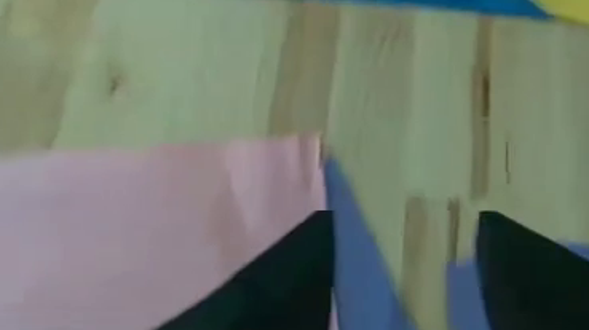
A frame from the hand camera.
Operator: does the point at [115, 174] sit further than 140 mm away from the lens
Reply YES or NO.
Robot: YES
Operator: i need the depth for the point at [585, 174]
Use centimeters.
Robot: In this image, the depth of the point at [585, 174] is roughly 25.9 cm.
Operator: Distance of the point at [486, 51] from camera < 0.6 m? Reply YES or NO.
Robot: YES
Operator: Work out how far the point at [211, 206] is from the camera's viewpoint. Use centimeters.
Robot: The point at [211, 206] is at a depth of 25.5 cm.
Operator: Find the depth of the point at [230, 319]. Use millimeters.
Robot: The distance between the lens and the point at [230, 319] is 64 mm.
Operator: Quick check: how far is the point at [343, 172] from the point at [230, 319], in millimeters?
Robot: A straight line from the point at [343, 172] to the point at [230, 319] would be 200 mm long.
